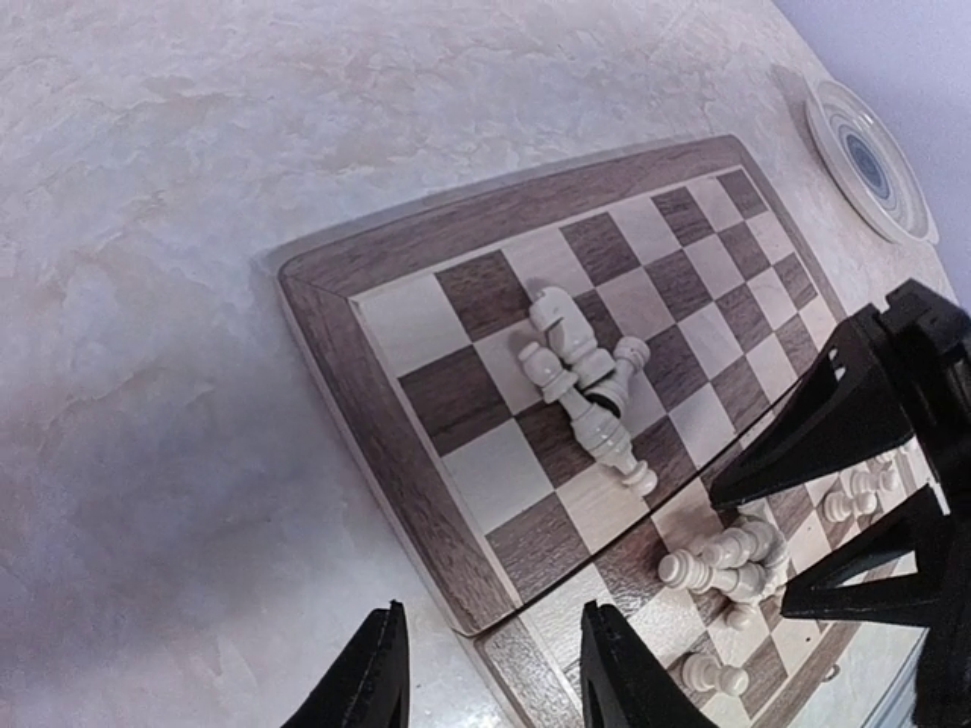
Operator: Estimate how much forward motion is left before the fingertips draw even with the pawn located at <703, 674>. Give it in cm.
Robot: 4.0 cm
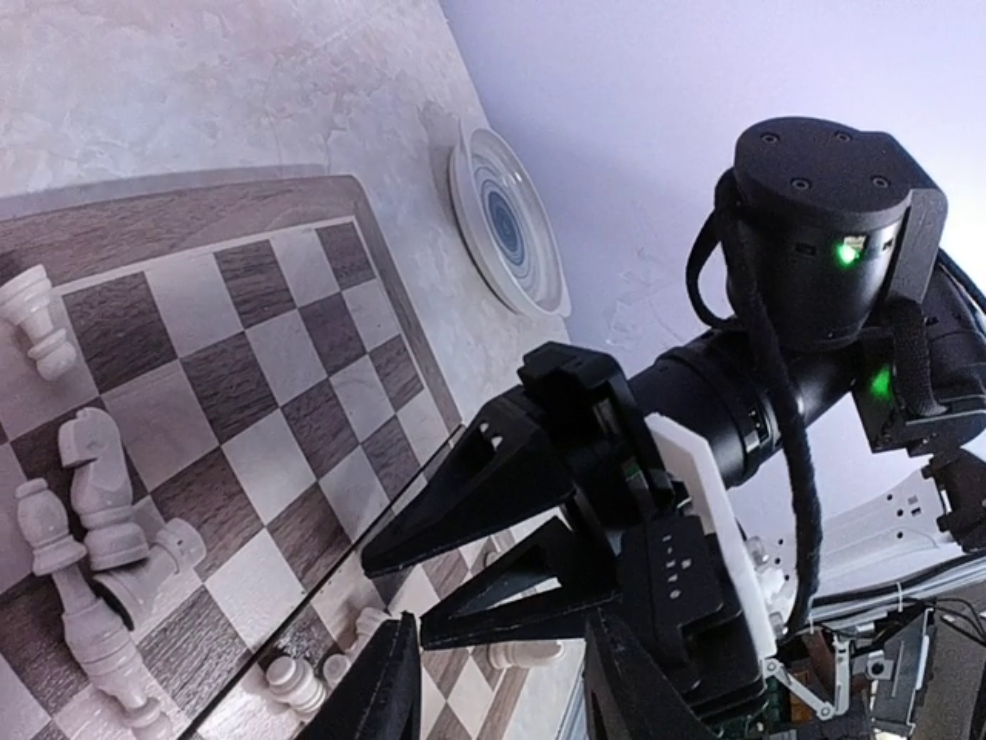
Operator: Estimate how much forward motion is left before the fingertips draw even with the pawn located at <25, 296>. Give it in cm.
Robot: 3.9 cm
